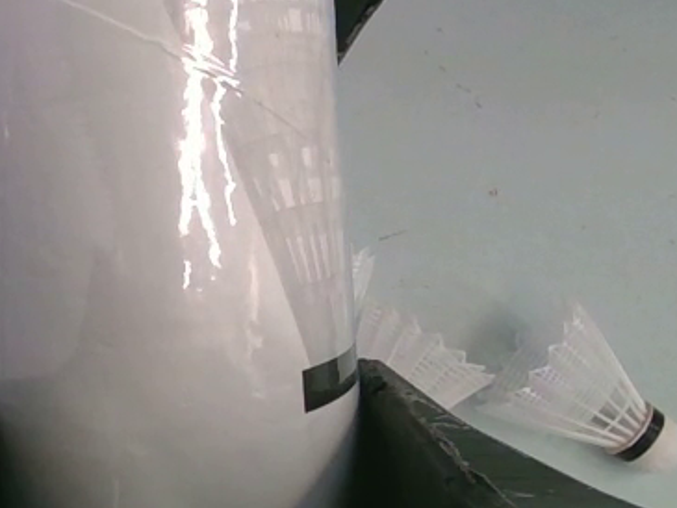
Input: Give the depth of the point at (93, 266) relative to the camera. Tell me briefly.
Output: About 10.3 cm from the camera.
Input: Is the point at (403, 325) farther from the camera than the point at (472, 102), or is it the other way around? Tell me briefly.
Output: I'd go with the point at (472, 102).
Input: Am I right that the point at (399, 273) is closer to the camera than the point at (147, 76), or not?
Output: No
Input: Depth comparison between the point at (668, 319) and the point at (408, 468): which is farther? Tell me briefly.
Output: The point at (668, 319) is further.
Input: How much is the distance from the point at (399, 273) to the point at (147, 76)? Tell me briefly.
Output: That's roughly 32.1 cm.
